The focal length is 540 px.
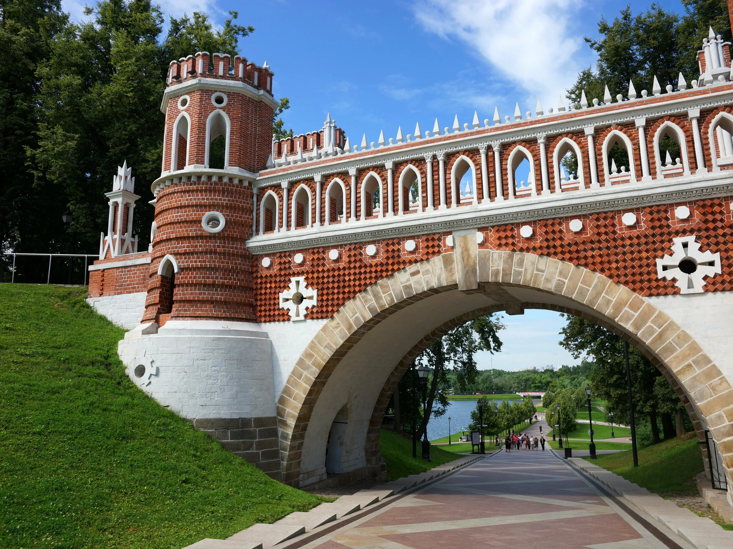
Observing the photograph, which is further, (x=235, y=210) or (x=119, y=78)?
(x=119, y=78)

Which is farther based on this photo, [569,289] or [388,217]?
[388,217]

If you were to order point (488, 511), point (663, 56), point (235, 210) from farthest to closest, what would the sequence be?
point (663, 56)
point (235, 210)
point (488, 511)

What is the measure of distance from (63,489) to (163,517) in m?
1.29

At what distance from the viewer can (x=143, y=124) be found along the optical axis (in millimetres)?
20723

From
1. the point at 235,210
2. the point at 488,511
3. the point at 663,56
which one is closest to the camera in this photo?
the point at 488,511

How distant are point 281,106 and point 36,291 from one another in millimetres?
13170

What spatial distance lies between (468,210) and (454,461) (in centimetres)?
1425

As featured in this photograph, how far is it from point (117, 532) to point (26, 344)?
5.69 meters

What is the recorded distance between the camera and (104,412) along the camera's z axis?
9.24 metres

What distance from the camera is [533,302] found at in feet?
40.1

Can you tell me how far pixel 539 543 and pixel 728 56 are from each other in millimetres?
9409

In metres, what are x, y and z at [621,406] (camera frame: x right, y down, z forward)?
(9.71, 5.01, 20.34)

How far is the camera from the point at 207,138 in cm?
1243

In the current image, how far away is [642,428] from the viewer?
2773 centimetres

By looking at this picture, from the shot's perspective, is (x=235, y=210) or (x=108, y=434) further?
(x=235, y=210)

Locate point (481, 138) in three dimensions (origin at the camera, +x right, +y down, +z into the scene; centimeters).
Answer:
(222, -263, 1035)

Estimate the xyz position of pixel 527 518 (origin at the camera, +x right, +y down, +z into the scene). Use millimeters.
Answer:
(2751, 4176, 9195)

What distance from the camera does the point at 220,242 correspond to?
1198 cm

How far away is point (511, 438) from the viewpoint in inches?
1511

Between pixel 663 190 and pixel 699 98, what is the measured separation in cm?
162

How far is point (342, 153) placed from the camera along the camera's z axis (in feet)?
39.4

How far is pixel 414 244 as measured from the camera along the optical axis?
10644 millimetres
